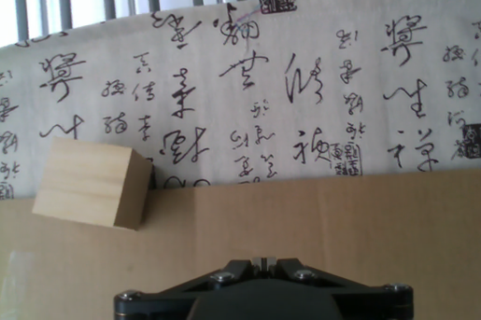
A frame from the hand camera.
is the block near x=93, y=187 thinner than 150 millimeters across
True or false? true
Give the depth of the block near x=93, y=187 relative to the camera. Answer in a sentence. The camera sees the block near x=93, y=187 at a depth of 309 millimeters.
